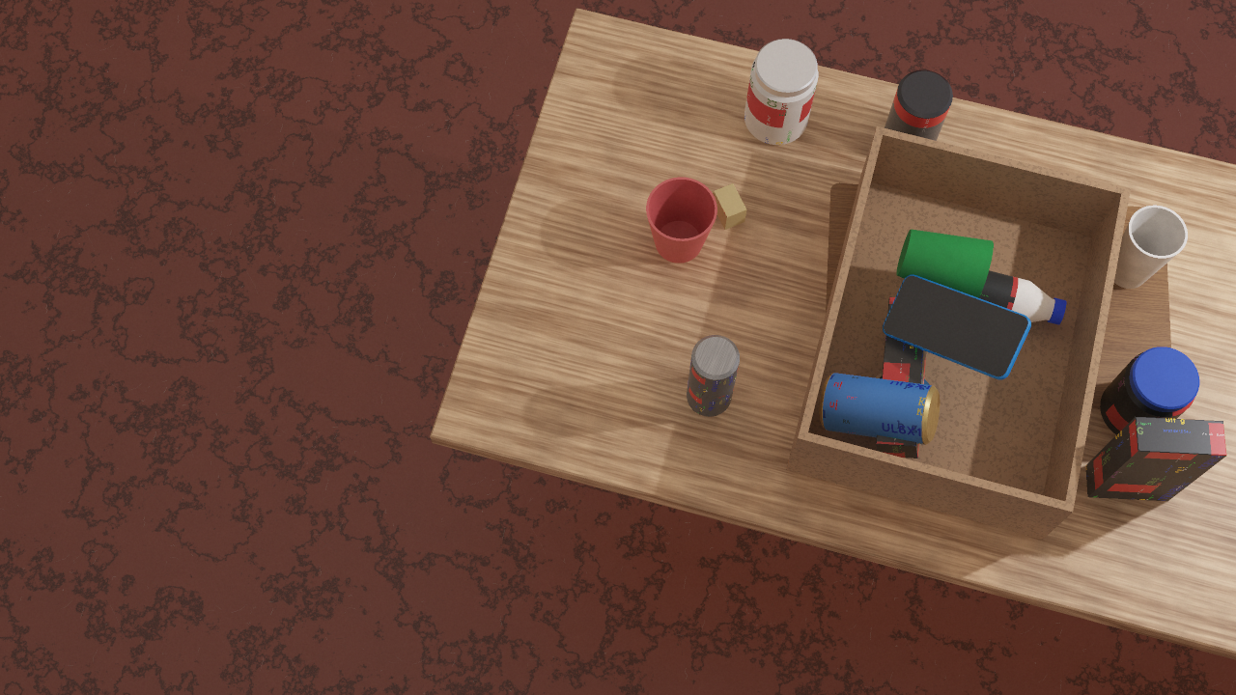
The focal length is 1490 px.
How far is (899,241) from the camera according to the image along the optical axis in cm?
182.6

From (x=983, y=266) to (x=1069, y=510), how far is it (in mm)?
286

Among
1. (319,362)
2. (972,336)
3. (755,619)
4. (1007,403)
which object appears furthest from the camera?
(319,362)

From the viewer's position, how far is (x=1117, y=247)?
1.69 meters

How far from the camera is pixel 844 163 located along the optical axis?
1.87 metres

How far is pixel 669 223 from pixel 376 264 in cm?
91.6

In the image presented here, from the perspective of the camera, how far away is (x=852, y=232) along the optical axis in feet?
5.58

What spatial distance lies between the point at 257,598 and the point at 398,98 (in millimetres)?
940

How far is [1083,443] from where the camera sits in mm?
1609

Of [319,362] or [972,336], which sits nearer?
[972,336]

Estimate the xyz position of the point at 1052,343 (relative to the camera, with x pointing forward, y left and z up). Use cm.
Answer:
(177.8, -51.8, 0.5)

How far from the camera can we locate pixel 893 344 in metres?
1.70

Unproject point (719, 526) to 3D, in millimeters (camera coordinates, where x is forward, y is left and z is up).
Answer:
(2439, -167, -293)

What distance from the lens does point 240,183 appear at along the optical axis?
8.749 feet

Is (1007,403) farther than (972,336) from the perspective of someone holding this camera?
Yes

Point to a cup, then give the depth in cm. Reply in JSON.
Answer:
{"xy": [681, 217], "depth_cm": 182.9}

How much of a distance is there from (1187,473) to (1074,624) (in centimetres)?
83.9

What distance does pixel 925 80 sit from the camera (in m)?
1.77
